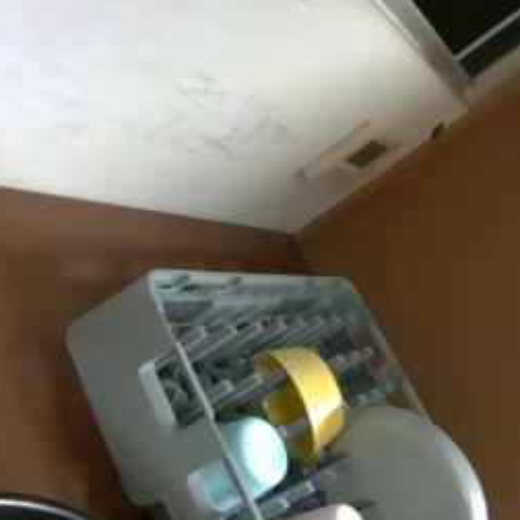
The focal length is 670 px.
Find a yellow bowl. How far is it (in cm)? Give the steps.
Pixel: (306, 399)
Edges: (271, 350), (329, 441)
Apparent span = sqrt((329 - 271)**2 + (441 - 350)**2) = 108 px
Physical span ~ 10.6 cm
Distance = focal length * physical span / apparent span = 670 * 10.6 / 108 = 65.8 cm
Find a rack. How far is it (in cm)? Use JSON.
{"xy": [168, 341], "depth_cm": 54.6}
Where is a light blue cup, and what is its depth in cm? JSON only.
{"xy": [250, 438], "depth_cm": 54.4}
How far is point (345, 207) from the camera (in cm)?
116.4
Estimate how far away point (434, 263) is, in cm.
107.2
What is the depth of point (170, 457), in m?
0.533
